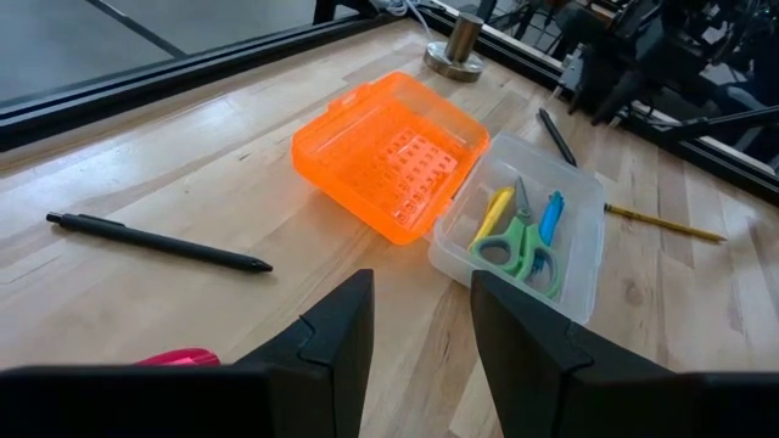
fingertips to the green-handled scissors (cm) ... 25.3
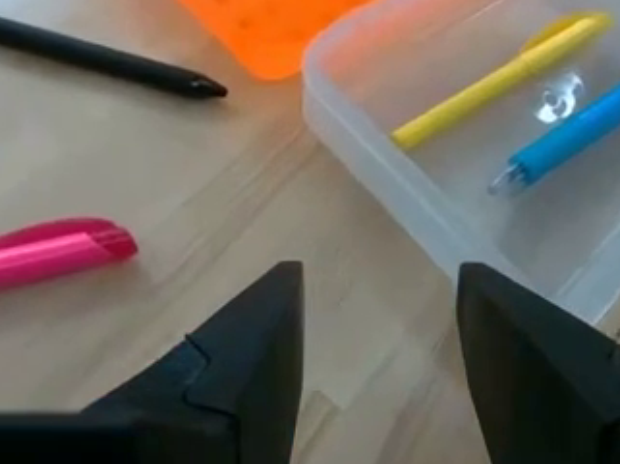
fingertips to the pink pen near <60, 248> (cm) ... 12.7
